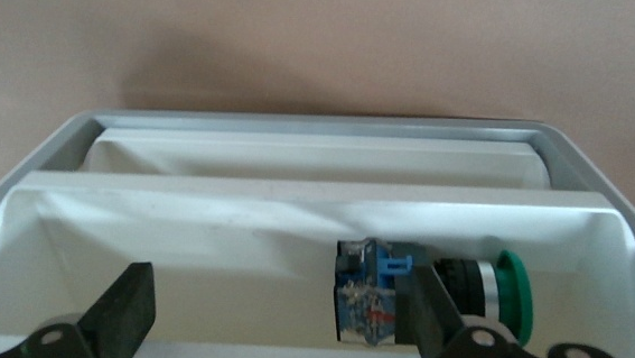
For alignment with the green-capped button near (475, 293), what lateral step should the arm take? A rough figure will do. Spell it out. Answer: Right by eight centimetres.
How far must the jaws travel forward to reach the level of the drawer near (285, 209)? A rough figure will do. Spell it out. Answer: Two centimetres.
